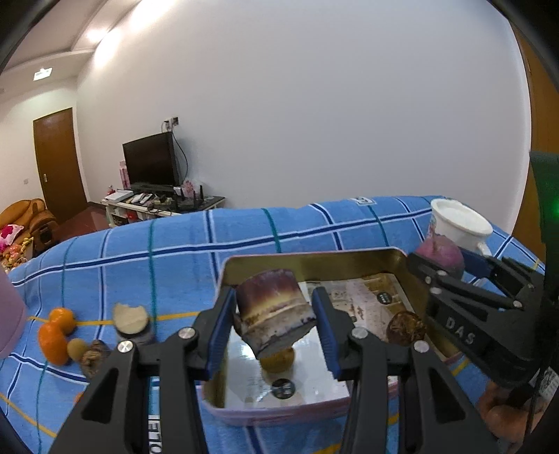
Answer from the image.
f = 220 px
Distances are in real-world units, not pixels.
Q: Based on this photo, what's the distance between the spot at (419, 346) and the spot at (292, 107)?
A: About 125.9 cm.
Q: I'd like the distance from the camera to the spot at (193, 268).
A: About 23.6 cm.
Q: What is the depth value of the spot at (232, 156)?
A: About 135.2 cm.
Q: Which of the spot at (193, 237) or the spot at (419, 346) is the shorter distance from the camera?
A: The spot at (419, 346).
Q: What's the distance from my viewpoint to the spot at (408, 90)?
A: About 71.7 cm.
